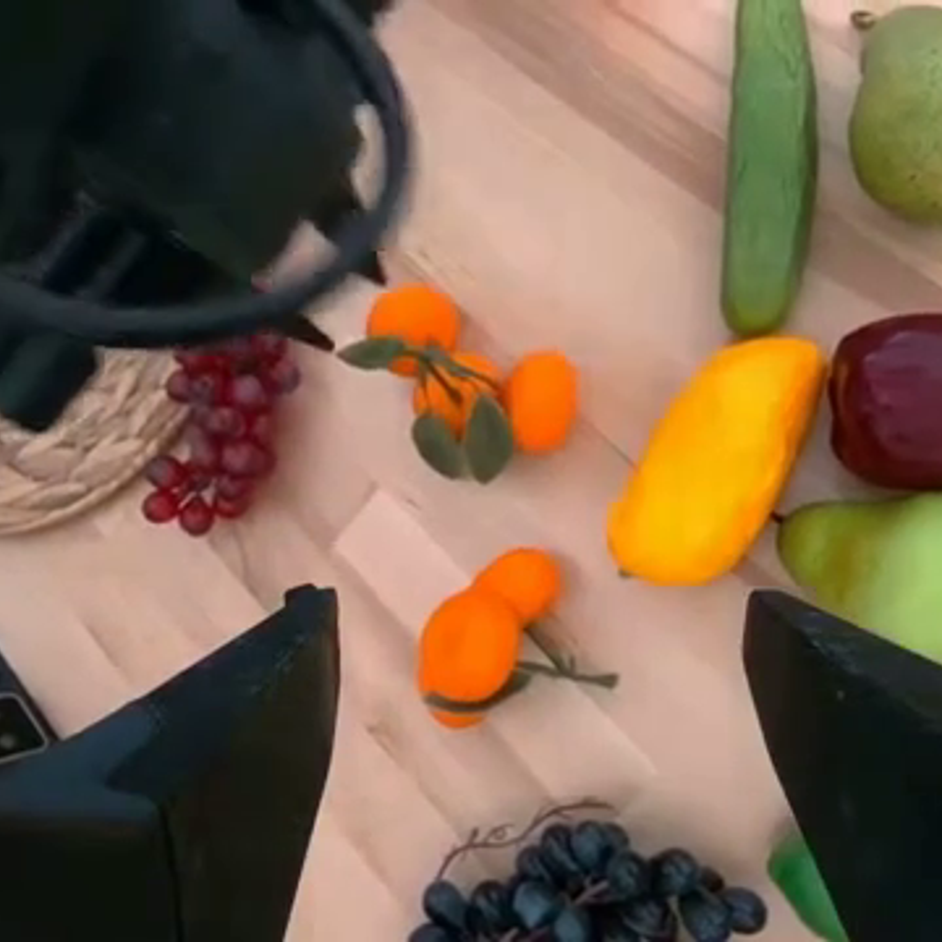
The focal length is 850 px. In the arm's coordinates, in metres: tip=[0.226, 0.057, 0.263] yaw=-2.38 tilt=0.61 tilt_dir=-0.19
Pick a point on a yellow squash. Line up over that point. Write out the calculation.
Yellow squash: at (715, 459)
Where the gripper would land: (743, 598)
Error right in the image ~ -0.004 m
Error up in the image ~ 0.054 m
Image right, in the arm's axes = (cos(yaw), sin(yaw)) = (cos(-2.38), sin(-2.38)) = (-0.724, -0.690)
Image up, in the arm's axes = (-sin(yaw), cos(yaw)) = (0.690, -0.724)
Move = error right * image right + error up * image up = -0.004 * (-0.724, -0.690) + 0.054 * (0.690, -0.724) = (0.040, -0.036) m
Goal = tip + move = (0.226, 0.057) + (0.040, -0.036) = (0.266, 0.021) m
Distance to move = sqrt(0.040**2 + (-0.036)**2) = 0.054 m
Lined up already (within 0.02 m)? 0.054 >= 0.02, so no
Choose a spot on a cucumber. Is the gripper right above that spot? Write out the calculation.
Cucumber: at (773, 158)
Where the gripper would land: (743, 598)
Error right in the image ~ 0.022 m
Error up in the image ~ 0.181 m
Image right, in the arm's axes = (cos(yaw), sin(yaw)) = (cos(-2.38), sin(-2.38)) = (-0.724, -0.690)
Image up, in the arm's axes = (-sin(yaw), cos(yaw)) = (0.690, -0.724)
Move = error right * image right + error up * image up = 0.022 * (-0.724, -0.690) + 0.181 * (0.690, -0.724) = (0.109, -0.146) m
Goal = tip + move = (0.226, 0.057) + (0.109, -0.146) = (0.335, -0.089) m
Distance to move = sqrt(0.109**2 + (-0.146)**2) = 0.182 m
Lined up (within 0.02 m)? 0.182 >= 0.02, so no
